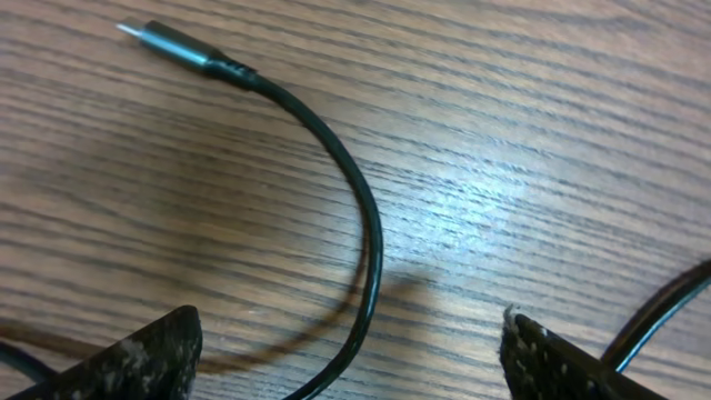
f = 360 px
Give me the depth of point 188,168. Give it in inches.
~5.0 in
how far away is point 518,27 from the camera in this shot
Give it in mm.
~138 mm
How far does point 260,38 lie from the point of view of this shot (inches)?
~5.1 in
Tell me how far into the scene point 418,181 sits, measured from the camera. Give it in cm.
~13.3 cm
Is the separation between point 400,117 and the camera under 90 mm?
no
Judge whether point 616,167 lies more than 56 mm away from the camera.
yes
